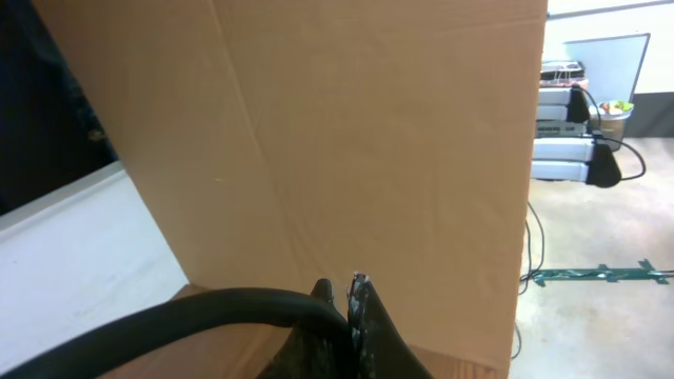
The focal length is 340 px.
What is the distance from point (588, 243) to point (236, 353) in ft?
6.771

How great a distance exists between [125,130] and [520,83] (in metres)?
0.721

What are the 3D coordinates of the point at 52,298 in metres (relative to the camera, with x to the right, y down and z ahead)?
(-0.567, 0.222, 0.681)

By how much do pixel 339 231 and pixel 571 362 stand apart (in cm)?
139.3

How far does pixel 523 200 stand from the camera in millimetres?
445

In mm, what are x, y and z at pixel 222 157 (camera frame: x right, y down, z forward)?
(-205, -56, 628)

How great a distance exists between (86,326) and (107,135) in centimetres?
42.2

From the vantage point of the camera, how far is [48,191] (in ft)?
2.365

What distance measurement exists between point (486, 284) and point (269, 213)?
1.306ft

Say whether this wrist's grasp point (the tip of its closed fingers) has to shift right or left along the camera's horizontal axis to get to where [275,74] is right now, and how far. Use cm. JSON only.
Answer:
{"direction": "left", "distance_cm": 8.4}

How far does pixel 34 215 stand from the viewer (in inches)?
25.53

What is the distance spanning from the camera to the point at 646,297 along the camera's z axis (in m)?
1.600

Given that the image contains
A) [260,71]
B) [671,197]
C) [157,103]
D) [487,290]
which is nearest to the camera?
[260,71]

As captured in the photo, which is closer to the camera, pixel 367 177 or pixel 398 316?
pixel 367 177

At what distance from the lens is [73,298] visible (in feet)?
2.340

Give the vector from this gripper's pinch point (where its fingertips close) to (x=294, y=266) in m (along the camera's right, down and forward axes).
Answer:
(-0.083, 0.130, 0.620)

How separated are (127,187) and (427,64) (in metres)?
0.738

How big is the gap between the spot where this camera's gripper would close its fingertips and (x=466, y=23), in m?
0.372

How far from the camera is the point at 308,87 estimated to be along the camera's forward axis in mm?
482

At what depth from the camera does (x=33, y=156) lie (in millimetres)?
700

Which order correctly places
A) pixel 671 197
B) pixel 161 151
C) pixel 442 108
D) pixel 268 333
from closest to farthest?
pixel 442 108 < pixel 161 151 < pixel 268 333 < pixel 671 197

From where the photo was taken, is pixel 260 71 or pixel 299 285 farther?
pixel 299 285

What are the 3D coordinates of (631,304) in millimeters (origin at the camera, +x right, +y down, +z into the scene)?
(1386, 544, 1577)

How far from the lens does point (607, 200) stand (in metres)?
2.270

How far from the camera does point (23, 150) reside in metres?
0.687

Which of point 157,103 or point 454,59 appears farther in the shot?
point 157,103

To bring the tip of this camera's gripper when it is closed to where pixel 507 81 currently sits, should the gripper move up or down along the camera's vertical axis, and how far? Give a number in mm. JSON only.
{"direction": "up", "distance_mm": 153}
